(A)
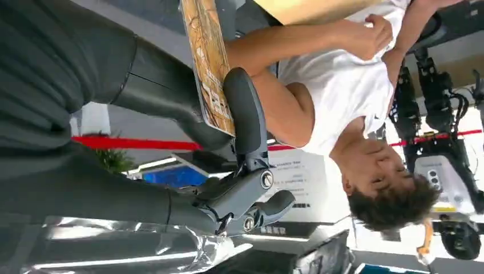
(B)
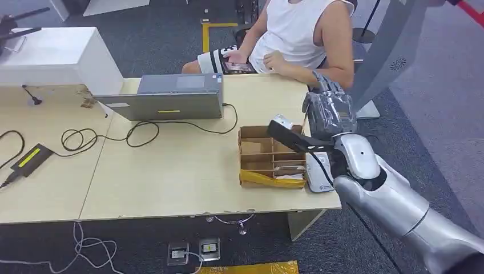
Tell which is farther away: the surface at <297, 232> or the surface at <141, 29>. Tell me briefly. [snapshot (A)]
The farther one is the surface at <297, 232>.
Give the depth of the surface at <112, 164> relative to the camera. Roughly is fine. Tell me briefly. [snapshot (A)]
I'd say 2.4m.
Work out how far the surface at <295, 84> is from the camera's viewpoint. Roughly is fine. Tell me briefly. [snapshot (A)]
It's about 0.7m away.
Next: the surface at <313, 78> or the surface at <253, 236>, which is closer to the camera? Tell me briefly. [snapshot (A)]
The surface at <313, 78>, I think.
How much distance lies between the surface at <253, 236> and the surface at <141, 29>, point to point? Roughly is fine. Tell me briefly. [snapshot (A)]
Straight line: 4.6m.
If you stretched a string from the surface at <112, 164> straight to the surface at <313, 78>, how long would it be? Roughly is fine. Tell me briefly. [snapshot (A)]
Somewhere around 2.3m.
